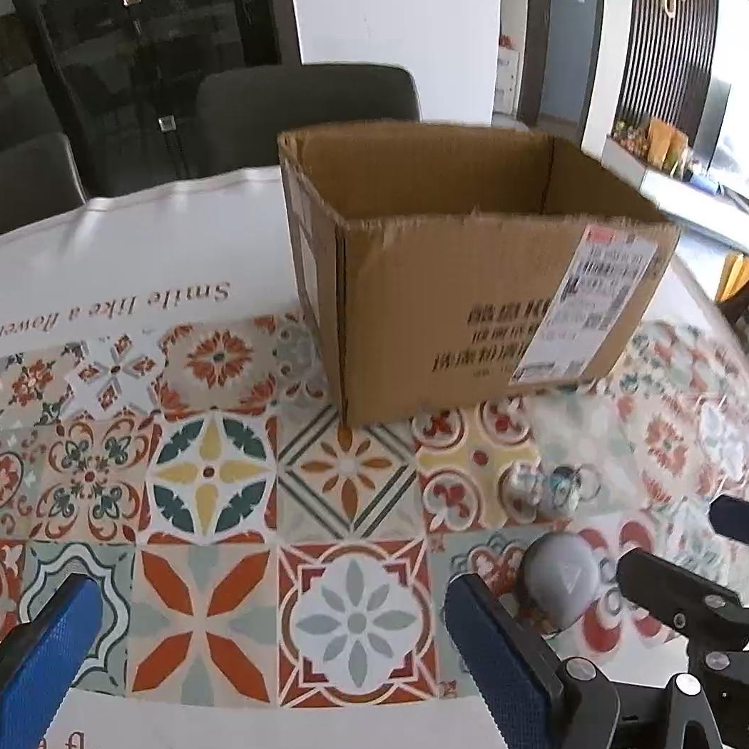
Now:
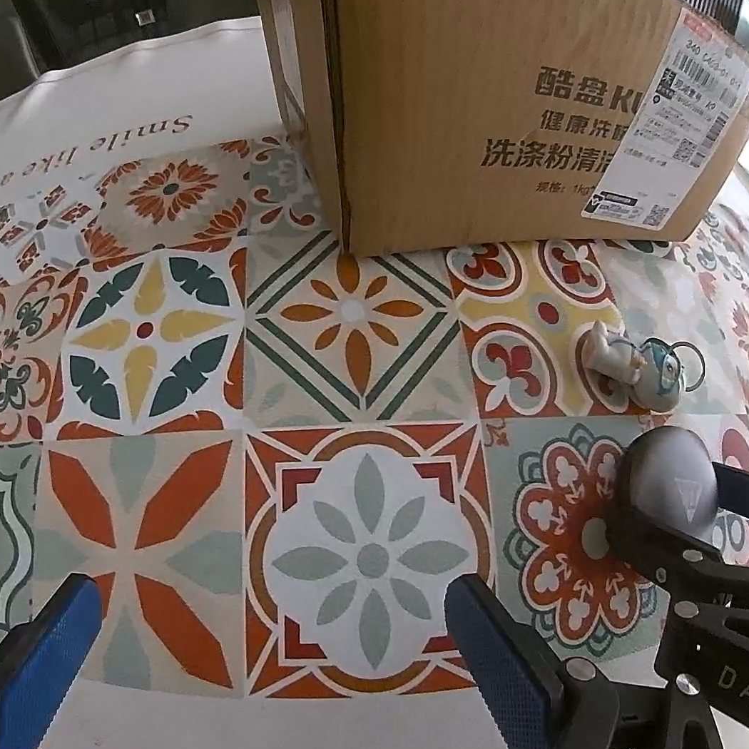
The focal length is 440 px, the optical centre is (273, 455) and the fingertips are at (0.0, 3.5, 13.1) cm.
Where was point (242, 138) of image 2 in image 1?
[270, 313]
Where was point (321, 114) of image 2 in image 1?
[330, 334]
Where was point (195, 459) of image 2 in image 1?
[246, 561]
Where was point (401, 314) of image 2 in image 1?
[378, 467]
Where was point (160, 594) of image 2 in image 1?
[223, 644]
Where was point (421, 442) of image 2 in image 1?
[388, 551]
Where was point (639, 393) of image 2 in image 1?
[542, 509]
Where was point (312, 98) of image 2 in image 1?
[325, 320]
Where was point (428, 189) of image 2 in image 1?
[397, 389]
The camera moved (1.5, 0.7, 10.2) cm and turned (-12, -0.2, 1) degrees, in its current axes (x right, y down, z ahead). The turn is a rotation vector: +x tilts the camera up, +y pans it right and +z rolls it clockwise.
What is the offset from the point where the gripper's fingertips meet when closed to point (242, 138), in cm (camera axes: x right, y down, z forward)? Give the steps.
Match in image 1: (270, 313)
Lens distortion: too large to triangulate
Estimated depth ≈ 22.0 cm
Right of the camera ≈ -1.9 cm
Down from the camera ≈ -19.7 cm
Offset = (right, down, depth) - fingertips = (-1.9, -19.7, 22.0) - (0.0, 3.5, 13.1) = (-1.9, -23.2, 8.9) cm
Between the fingers? no
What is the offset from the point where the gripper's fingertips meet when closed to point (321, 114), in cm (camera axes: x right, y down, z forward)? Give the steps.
Match in image 1: (330, 334)
Lens distortion: too large to triangulate
Estimated depth ≈ 12.0 cm
Right of the camera ≈ 1.7 cm
Down from the camera ≈ -12.1 cm
Offset = (right, down, depth) - fingertips = (1.7, -12.1, 12.0) - (0.0, 3.5, 13.1) = (1.7, -15.6, -1.1) cm
Between the fingers? no
